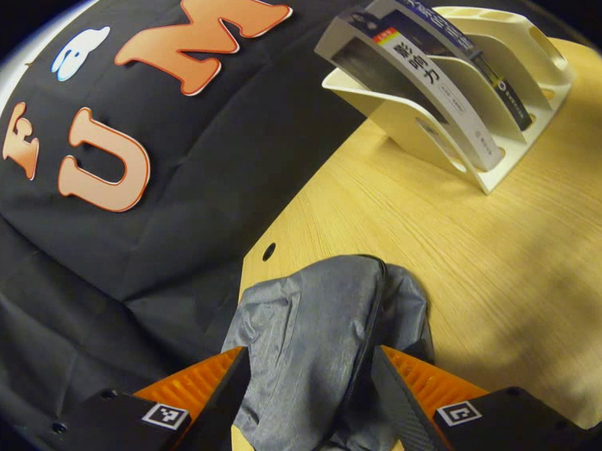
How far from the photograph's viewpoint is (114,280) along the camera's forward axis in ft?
2.479

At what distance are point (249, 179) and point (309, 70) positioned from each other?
1.247ft

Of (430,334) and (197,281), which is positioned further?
(197,281)

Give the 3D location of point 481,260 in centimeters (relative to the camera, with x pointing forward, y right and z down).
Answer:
(20.1, 17.6, 3.4)

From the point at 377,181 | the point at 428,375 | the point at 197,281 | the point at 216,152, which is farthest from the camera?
the point at 197,281

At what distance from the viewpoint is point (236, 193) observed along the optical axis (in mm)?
697

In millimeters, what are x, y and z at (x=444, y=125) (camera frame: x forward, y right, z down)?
(221, 151, -125)

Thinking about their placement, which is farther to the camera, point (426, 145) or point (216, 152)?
point (216, 152)

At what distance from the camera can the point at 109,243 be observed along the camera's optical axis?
2.246ft

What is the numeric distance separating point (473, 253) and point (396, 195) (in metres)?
0.180

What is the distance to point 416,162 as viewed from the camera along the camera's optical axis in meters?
0.373

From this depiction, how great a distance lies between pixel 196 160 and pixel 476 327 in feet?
2.256

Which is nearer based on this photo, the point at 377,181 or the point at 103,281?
the point at 377,181

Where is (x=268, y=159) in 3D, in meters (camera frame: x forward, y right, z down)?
(0.664, -0.088, -0.204)

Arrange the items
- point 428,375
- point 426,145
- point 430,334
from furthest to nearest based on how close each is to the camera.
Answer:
point 426,145 > point 430,334 > point 428,375

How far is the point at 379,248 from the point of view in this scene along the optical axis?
33.2 cm

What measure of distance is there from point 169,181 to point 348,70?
0.558 m

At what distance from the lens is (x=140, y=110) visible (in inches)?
19.10

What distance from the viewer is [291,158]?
26.67 inches

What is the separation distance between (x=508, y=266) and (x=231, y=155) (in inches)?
25.28

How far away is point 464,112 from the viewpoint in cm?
19.0

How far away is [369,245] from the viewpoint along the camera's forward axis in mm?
353

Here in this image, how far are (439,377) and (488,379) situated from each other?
0.336ft
